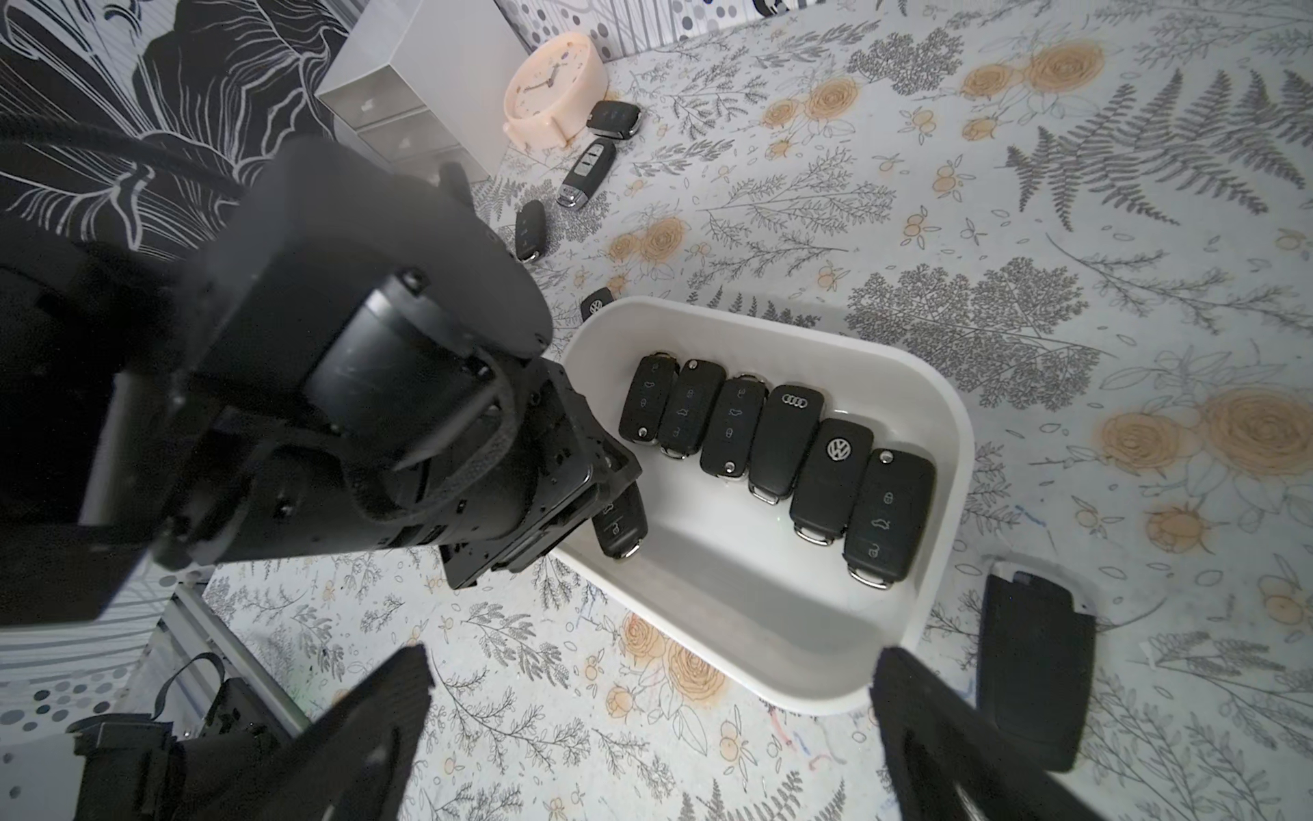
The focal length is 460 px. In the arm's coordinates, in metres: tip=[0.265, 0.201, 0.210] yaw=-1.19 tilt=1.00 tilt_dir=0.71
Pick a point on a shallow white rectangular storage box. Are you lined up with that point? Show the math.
Shallow white rectangular storage box: at (754, 596)
Going straight down, the gripper lands at: (804, 664)
Gap right in the picture: about -0.026 m
Gap up in the picture: about 0.032 m
Picture right, in the arm's axes = (cos(yaw), sin(yaw)) = (cos(-1.19), sin(-1.19)) = (0.372, -0.928)
Picture up, in the arm's axes = (-sin(yaw), cos(yaw)) = (0.928, 0.372)
Move = gap right * picture right + gap up * picture up = -0.026 * (0.372, -0.928) + 0.032 * (0.928, 0.372) = (0.020, 0.036) m
Target = tip + move = (0.265, 0.201) + (0.020, 0.036) = (0.285, 0.237) m
Length of the move = sqrt(0.020^2 + 0.036^2) = 0.041 m
Lined up (within 0.02 m)? 0.041 >= 0.02, so no
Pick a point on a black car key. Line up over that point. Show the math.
Black car key: at (841, 449)
Going straight down, the gripper lands at: (804, 664)
Gap right in the picture: about 0.036 m
Gap up in the picture: about 0.103 m
Picture right, in the arm's axes = (cos(yaw), sin(yaw)) = (cos(-1.19), sin(-1.19)) = (0.372, -0.928)
Picture up, in the arm's axes = (-sin(yaw), cos(yaw)) = (0.928, 0.372)
Move = gap right * picture right + gap up * picture up = 0.036 * (0.372, -0.928) + 0.103 * (0.928, 0.372) = (0.109, 0.005) m
Target = tip + move = (0.265, 0.201) + (0.109, 0.005) = (0.374, 0.206) m
Length of the move = sqrt(0.109^2 + 0.005^2) = 0.109 m
Lined up already (within 0.02 m)? 0.109 >= 0.02, so no
